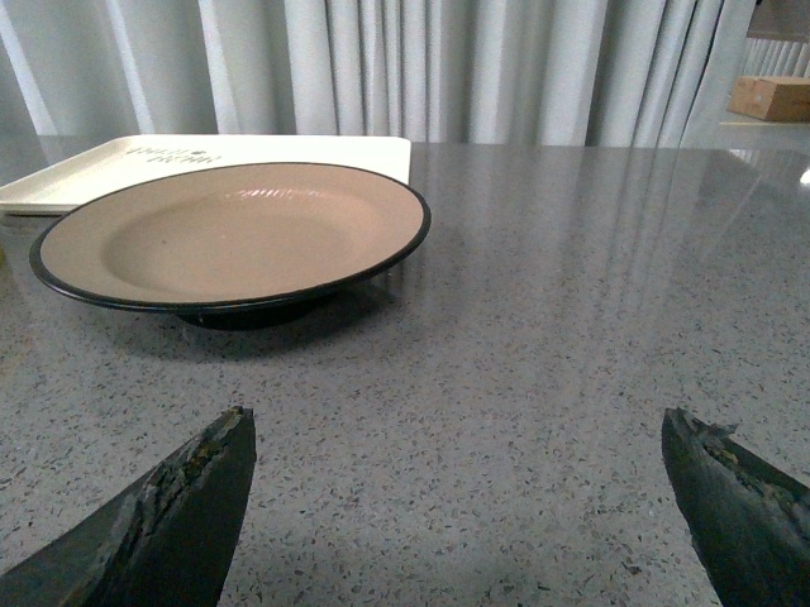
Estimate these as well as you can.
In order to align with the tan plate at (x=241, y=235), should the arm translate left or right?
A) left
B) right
A) left
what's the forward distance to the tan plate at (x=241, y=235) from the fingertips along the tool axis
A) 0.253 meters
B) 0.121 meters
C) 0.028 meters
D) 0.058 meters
A) 0.253 meters
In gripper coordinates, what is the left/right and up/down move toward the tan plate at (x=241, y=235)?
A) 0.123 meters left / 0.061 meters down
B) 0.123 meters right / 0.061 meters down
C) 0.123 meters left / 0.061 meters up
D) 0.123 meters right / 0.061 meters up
A) 0.123 meters left / 0.061 meters down
